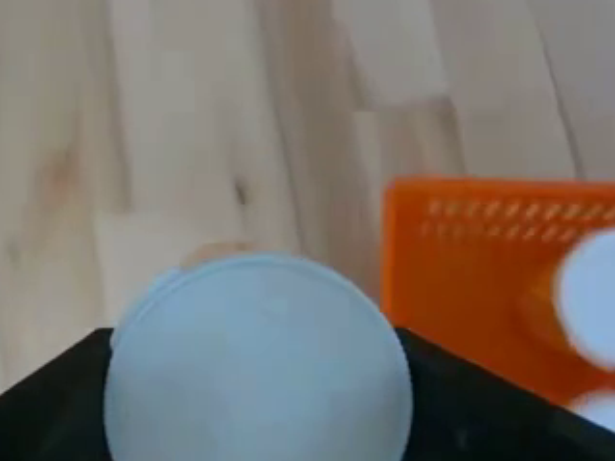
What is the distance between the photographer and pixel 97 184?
0.30 metres

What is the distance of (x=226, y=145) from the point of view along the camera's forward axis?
301 mm

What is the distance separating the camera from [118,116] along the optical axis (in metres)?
0.30

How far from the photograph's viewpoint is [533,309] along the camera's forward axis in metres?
0.27

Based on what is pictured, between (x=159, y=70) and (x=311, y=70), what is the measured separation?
7.6cm

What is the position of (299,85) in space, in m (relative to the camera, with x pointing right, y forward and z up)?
(-0.005, 0.306, 0.069)

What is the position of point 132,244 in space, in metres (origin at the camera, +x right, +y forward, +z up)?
(-0.085, 0.294, -0.006)

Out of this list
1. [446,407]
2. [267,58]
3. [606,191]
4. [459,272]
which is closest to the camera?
[446,407]

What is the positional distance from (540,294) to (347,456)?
190 millimetres

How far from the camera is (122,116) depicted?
305 millimetres

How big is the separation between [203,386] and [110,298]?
217 millimetres

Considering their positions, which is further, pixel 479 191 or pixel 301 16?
pixel 301 16

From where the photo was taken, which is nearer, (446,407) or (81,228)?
(446,407)

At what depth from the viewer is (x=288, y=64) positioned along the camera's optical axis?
308mm

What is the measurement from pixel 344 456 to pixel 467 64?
0.25m

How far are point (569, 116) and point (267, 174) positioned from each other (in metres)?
0.14

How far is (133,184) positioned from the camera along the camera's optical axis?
0.30 meters

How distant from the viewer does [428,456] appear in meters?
0.09

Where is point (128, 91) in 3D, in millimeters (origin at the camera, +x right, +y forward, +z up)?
(-91, 307, 70)

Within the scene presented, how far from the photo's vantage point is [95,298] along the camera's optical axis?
0.951 ft

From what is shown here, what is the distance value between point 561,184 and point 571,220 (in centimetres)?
2.7

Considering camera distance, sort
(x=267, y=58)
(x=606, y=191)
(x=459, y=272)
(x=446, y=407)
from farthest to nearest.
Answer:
(x=267, y=58) > (x=459, y=272) > (x=606, y=191) > (x=446, y=407)

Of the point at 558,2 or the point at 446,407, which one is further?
the point at 558,2
